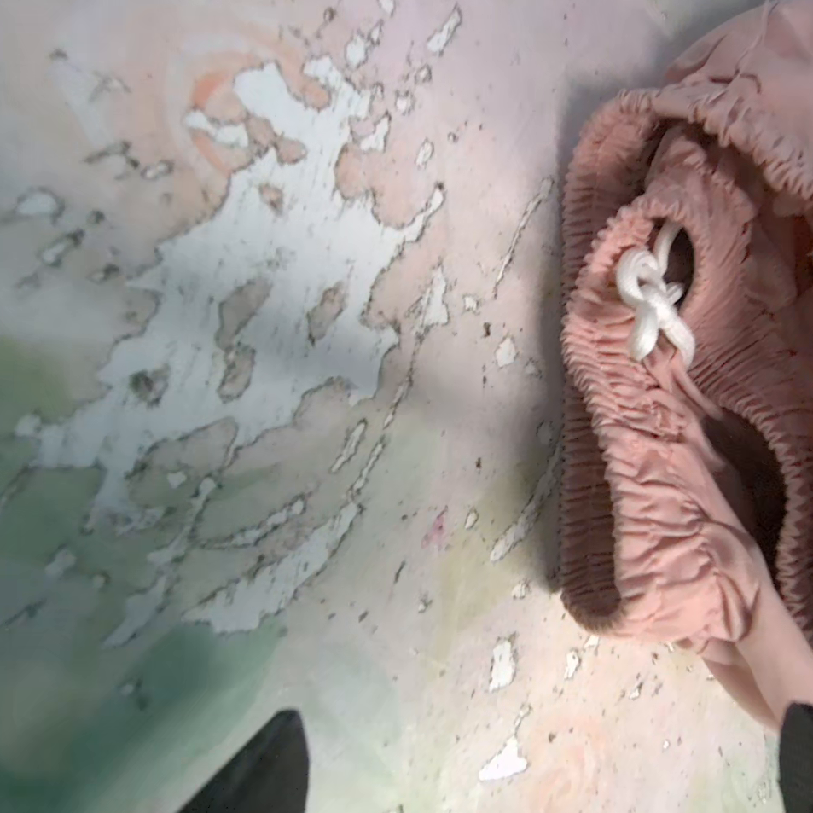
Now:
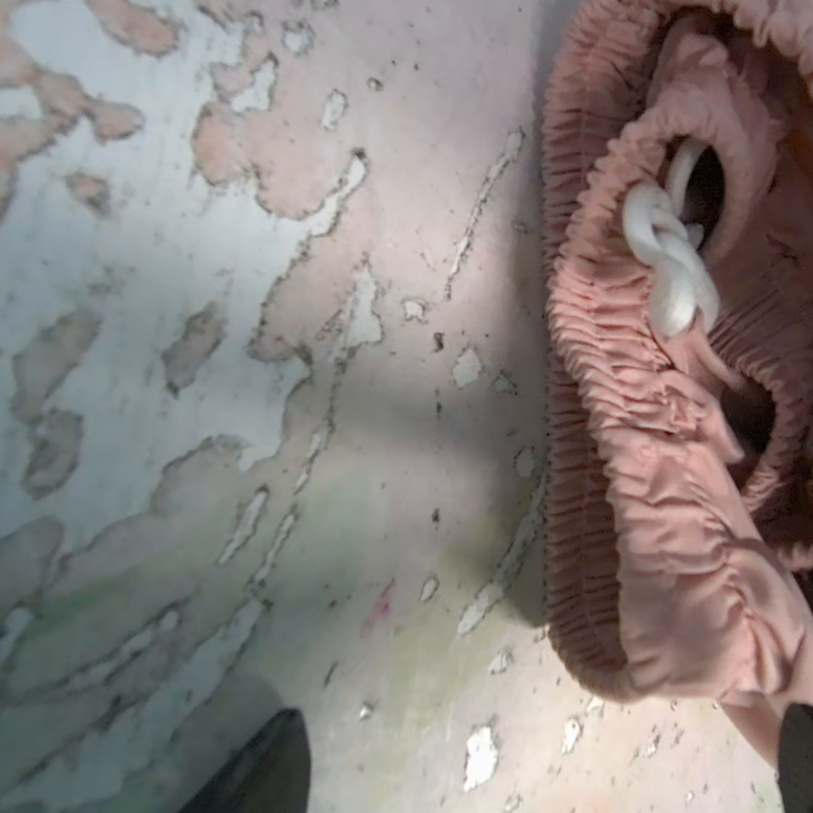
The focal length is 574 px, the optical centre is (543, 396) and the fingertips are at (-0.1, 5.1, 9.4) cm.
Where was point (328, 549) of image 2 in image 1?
[403, 474]
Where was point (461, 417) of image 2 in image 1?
[499, 389]
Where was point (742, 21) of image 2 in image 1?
[710, 129]
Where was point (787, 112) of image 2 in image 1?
[754, 197]
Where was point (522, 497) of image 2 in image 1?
[541, 460]
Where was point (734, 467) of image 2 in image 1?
[711, 466]
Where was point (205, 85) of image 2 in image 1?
[345, 131]
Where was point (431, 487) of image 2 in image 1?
[476, 440]
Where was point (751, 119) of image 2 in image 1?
[719, 207]
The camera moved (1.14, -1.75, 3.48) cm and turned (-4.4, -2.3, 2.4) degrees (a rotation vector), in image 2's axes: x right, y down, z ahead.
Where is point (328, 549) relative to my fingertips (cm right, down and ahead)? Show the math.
In image 1: (403, 474)
Lens distortion: small
Without the rotation = (403, 474) rotated by (4.4, 2.3, -2.4) degrees = (431, 434)
Disparity in y = 434 - 549 = -115 px
Pixels from centre = 434 - 396 = 38 px
Depth = (focal length * move down - pixels from centre * move ahead) / disparity = (574 * (-1.75) - 38 * 3.48) / (-115) = (-1004.5 - 132.24) / (-115) = -1136.74 / (-115) = 9.9 cm
Right of the camera: about -3.7 cm
Down from the camera: about 2.4 cm
From the fingertips = (right, down, depth) - fingertips = (-3.7, 2.4, 9.9) - (-0.1, 5.1, 9.4) = (-3.6, -2.7, 0.5) cm
Between the fingers? no
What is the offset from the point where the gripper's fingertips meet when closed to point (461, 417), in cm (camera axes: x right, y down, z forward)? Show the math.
In image 1: (499, 389)
Lens distortion: small
Without the rotation = (499, 389) rotated by (4.4, 2.3, -2.4) degrees = (521, 346)
Disparity in y = 346 - 417 = -71 px
Pixels from centre = 346 - 396 = -50 px
Depth = (focal length * move down - pixels from centre * move ahead) / disparity = (574 * (-1.75) - (-50) * 3.48) / (-71) = (-1004.5 - (-174)) / (-71) = -830.5 / (-71) = 11.7 cm
Right of the camera = (x - centre x) * depth / focal length = (461 - 543) * 11.7 / 574 = -1.7 cm
Down from the camera = (y - centre y) * depth / focal length = (417 - 396) * 11.7 / 574 = 0.4 cm
From the fingertips = (right, down, depth) - fingertips = (-1.7, 0.4, 11.7) - (-0.1, 5.1, 9.4) = (-1.6, -4.7, 2.3) cm
Between the fingers? no
